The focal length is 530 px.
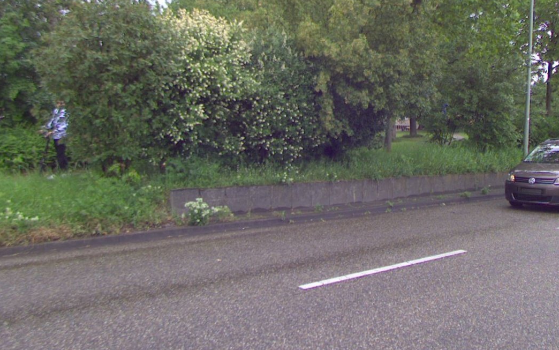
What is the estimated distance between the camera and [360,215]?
10.5 metres

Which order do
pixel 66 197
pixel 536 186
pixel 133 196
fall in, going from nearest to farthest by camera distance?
1. pixel 66 197
2. pixel 133 196
3. pixel 536 186

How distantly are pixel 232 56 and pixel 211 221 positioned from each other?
9.53ft

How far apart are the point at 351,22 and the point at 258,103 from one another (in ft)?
10.2

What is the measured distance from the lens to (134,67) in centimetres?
908

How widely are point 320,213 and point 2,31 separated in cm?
1140

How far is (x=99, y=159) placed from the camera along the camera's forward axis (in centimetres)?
915

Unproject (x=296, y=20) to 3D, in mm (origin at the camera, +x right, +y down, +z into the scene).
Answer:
(399, -3486, 12286)

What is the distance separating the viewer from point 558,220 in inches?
391

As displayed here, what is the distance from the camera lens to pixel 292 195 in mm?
10420

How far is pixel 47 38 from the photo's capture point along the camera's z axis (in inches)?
337

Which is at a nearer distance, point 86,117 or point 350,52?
point 86,117

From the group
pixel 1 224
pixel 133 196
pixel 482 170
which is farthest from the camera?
pixel 482 170

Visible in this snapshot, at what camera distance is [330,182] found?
11060 millimetres

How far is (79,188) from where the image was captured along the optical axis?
28.3 ft

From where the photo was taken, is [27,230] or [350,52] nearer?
[27,230]

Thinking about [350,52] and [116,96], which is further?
[350,52]

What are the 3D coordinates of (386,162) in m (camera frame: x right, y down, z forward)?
(2.50, -0.29, 12.25)

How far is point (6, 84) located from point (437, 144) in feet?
41.9

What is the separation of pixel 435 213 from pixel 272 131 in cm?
366

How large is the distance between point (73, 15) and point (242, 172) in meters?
3.90

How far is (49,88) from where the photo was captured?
8706 millimetres

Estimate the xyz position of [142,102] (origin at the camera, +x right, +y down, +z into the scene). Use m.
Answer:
(-2.27, -1.17, 9.01)
